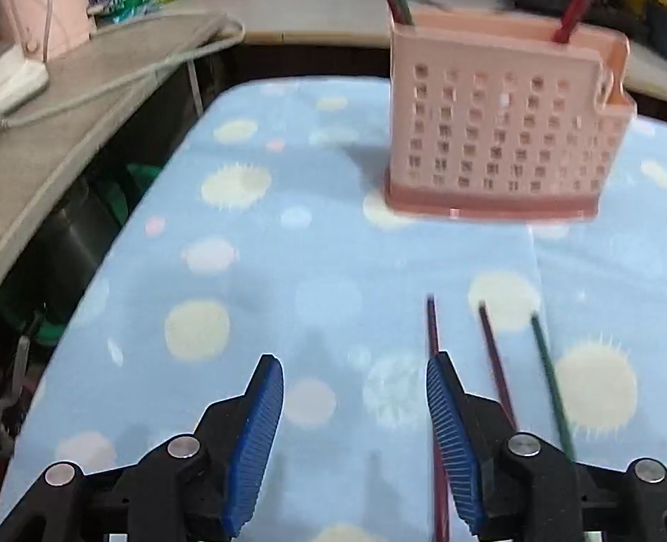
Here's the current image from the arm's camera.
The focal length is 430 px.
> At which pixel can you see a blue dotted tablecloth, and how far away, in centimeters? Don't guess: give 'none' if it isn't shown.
282,244, 31.5 cm
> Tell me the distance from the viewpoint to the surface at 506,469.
approximately 7.3 cm
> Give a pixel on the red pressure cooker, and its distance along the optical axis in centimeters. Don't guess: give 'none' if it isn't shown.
none
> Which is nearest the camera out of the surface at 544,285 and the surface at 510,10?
the surface at 544,285
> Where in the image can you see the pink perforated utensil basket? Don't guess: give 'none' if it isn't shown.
503,123
